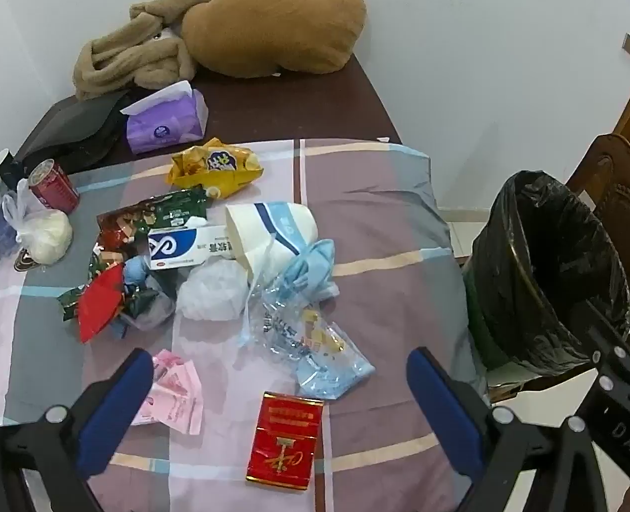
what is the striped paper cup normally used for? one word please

drinking

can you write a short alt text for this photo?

two robot grippers over a striped cloth scattered with wrappers, plastic bags and packaging, with a lined bin off to the right.

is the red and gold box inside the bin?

no, it's lying on the striped cloth.

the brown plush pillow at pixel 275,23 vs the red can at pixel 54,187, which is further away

the brown plush pillow

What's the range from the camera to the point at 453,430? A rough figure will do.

8 cm

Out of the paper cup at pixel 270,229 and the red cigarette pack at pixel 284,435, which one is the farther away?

the paper cup

